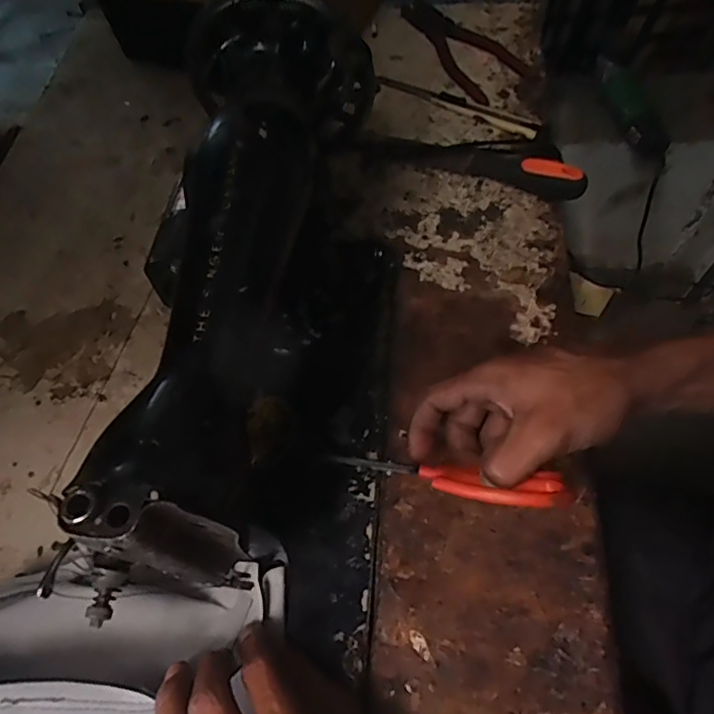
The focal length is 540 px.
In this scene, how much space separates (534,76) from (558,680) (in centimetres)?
56.2

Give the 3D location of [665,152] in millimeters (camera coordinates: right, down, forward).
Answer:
(602, -400, 1050)

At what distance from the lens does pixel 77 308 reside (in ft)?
1.571

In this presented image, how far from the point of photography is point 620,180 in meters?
1.148

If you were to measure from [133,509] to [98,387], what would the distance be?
0.896 feet

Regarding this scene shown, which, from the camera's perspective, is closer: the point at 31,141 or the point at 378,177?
the point at 378,177

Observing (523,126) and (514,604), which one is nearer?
(514,604)

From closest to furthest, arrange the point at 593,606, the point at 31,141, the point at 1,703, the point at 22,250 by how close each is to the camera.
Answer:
1. the point at 1,703
2. the point at 593,606
3. the point at 22,250
4. the point at 31,141

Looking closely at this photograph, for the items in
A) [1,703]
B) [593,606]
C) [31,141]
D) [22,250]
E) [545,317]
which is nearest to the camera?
[1,703]

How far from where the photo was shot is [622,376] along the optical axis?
0.297m

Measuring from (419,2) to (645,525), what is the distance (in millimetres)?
631

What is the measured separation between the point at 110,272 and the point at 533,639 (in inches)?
17.73

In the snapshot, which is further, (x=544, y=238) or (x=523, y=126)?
(x=523, y=126)

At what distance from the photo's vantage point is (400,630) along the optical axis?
0.352 m

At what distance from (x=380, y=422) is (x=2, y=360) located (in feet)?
1.071

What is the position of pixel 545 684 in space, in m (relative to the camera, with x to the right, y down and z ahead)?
(0.114, 0.198, 0.333)

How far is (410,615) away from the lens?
0.356 meters

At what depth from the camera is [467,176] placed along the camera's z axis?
522 millimetres

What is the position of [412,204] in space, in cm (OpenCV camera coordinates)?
(5.3, -14.6, 51.5)

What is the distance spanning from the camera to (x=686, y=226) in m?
1.261

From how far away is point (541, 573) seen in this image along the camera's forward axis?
1.185 ft

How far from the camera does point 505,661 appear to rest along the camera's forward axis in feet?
1.115

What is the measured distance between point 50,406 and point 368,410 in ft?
0.849
